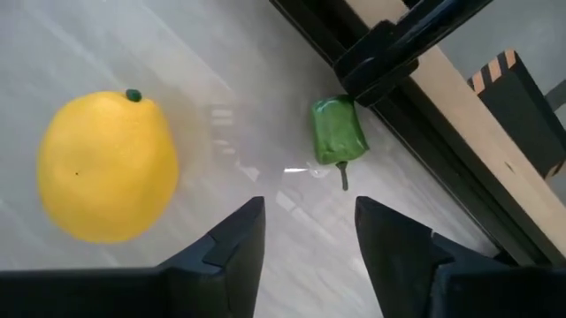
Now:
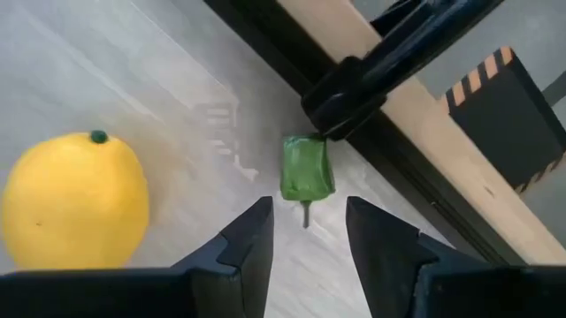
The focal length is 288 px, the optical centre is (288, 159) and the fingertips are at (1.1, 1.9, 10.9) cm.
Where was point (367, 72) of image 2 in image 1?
[400, 36]
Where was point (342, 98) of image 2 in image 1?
[374, 62]
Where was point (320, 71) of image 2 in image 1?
[355, 38]
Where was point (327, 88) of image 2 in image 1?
[360, 51]
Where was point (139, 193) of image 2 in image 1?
[169, 153]
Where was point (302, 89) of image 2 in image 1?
[334, 56]
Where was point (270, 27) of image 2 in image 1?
out of view
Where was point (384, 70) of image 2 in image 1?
[415, 33]
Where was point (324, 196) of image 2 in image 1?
[360, 153]
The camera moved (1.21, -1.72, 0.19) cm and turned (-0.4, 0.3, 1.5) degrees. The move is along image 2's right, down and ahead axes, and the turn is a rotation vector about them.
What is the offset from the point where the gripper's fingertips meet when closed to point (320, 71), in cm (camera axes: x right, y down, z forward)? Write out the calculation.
Same point in image 1: (355, 38)
Lens distortion: small
Without the rotation = (355, 38) rotated by (0.4, -0.3, -1.5) degrees = (350, 34)
Disparity in y = 34 - 71 = -37 px
Pixels from centre = 34 - 159 = -125 px
Depth = (focal length · move down - pixels from centre · move ahead) / disparity = (288 · (-1.72) - (-125) · 0.19) / (-37) = (-495.36 - (-23.75)) / (-37) = -471.61 / (-37) = 12.7 cm
Right of the camera = (x - centre x) · depth / focal length = (320 - 288) · 12.7 / 288 = 1.4 cm
Down from the camera = (y - centre y) · depth / focal length = (71 - 159) · 12.7 / 288 = -3.9 cm
Offset = (right, down, depth) - fingertips = (1.4, -3.9, 12.7) - (1.1, 1.9, 10.9) = (0.3, -5.8, 1.8) cm
Would the fingertips close on that exact spot? no
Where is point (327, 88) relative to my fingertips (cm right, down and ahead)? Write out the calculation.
Same point in image 1: (360, 51)
Lens distortion: small
Without the rotation = (360, 51) rotated by (0.4, -0.3, -1.5) degrees = (356, 47)
Disparity in y = 47 - 88 = -41 px
Pixels from centre = 47 - 159 = -112 px
Depth = (focal length · move down - pixels from centre · move ahead) / disparity = (288 · (-1.72) - (-112) · 0.19) / (-41) = (-495.36 - (-21.28)) / (-41) = -474.08 / (-41) = 11.6 cm
Right of the camera = (x - centre x) · depth / focal length = (327 - 288) · 11.6 / 288 = 1.6 cm
Down from the camera = (y - centre y) · depth / focal length = (88 - 159) · 11.6 / 288 = -2.9 cm
Offset = (right, down, depth) - fingertips = (1.6, -2.9, 11.6) - (1.1, 1.9, 10.9) = (0.5, -4.8, 0.7) cm
Would the fingertips close on that exact spot? no
